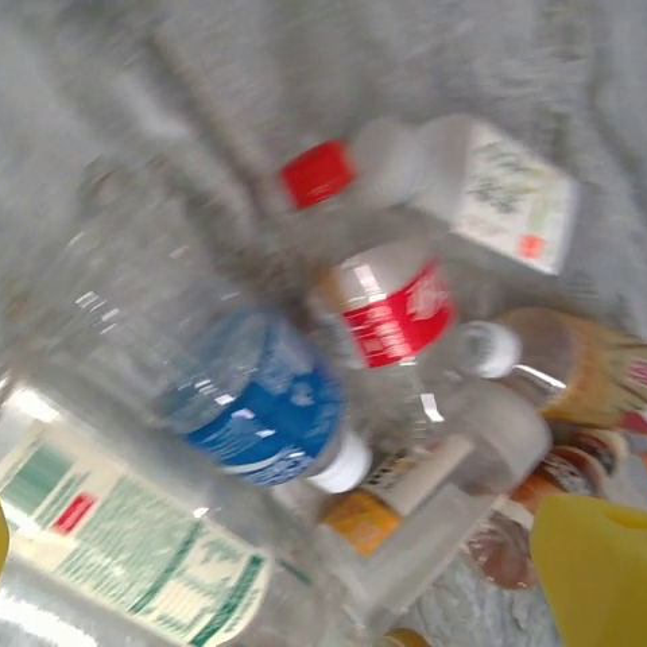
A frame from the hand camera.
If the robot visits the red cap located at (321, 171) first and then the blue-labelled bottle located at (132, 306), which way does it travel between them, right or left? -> left
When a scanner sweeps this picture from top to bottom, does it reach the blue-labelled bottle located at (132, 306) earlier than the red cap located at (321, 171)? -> no
